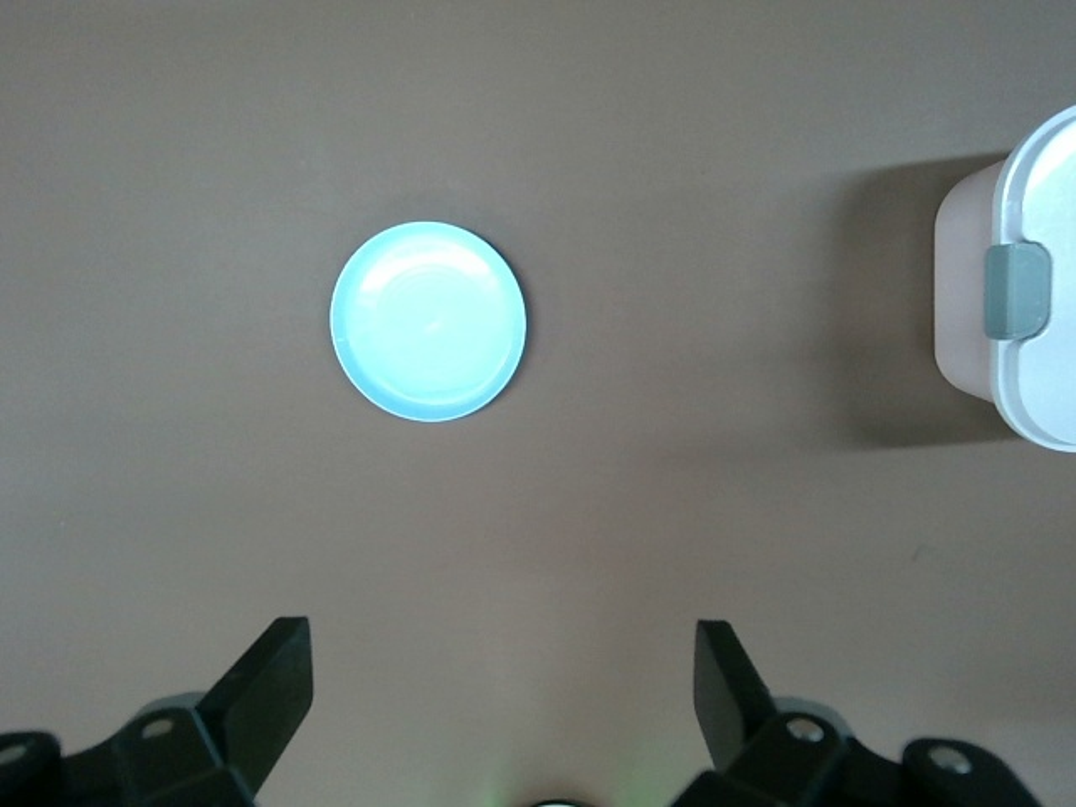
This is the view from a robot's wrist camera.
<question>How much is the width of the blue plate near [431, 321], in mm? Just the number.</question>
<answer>187</answer>
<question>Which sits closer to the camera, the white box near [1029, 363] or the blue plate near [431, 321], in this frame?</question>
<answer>white box</answer>
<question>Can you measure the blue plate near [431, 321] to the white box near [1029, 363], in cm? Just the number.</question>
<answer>48.1</answer>
